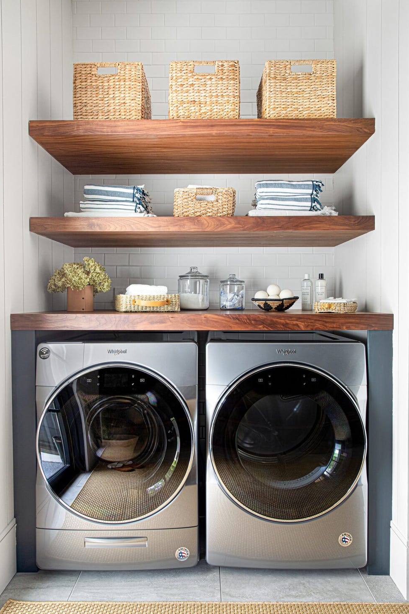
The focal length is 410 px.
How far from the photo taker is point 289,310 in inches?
82.7

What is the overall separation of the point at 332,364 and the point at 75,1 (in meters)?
2.41

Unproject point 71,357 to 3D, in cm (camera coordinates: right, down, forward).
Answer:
(-51, 19, 155)

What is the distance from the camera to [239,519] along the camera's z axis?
154 cm

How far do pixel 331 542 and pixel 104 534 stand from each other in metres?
0.86

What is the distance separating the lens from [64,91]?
2157mm

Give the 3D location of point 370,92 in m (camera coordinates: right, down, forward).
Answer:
(0.72, -0.93, 1.76)

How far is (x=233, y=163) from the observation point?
210 cm

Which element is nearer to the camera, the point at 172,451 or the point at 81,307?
the point at 172,451

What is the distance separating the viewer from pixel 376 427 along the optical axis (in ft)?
5.11

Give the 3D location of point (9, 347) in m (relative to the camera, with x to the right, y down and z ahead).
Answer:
(-0.75, 0.16, 1.57)

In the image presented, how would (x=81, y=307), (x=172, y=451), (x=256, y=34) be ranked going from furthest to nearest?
(x=256, y=34), (x=81, y=307), (x=172, y=451)

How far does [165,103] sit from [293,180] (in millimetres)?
886

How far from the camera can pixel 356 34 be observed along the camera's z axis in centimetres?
192

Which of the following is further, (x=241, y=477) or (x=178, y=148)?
(x=178, y=148)

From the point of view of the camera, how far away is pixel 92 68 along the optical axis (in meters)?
1.75

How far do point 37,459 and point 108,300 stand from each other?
99 centimetres

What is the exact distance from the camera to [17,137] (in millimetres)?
1632

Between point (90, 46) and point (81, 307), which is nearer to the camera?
point (81, 307)

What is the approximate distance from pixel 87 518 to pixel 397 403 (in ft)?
4.08

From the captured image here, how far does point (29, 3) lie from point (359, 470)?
236 centimetres

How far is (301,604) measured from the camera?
142 cm

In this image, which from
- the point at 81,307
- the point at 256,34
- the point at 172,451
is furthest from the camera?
the point at 256,34
